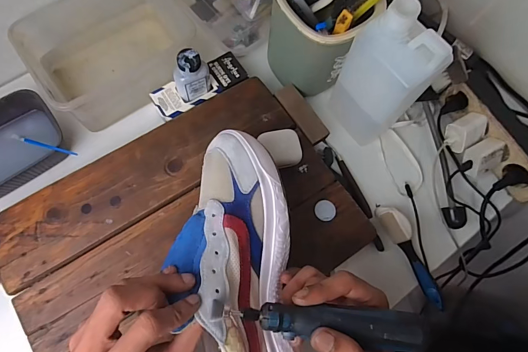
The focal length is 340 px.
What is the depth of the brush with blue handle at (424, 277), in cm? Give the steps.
Endpoints: (380, 206), (442, 308)
Real size ≈ 15.8 cm
Size in the image = √((442 - 380)² + (308 - 206)²) = 119 px
Distance from the camera = focal length · real size / size in the image = 340 · 15.8 / 119 = 45.1 cm
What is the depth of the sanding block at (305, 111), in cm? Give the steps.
Endpoints: (283, 87), (323, 141)
Real size ≈ 9.6 cm
Size in the image = √((323 - 283)² + (141 - 87)²) = 67 px
Distance from the camera = focal length · real size / size in the image = 340 · 9.6 / 67 = 48.7 cm
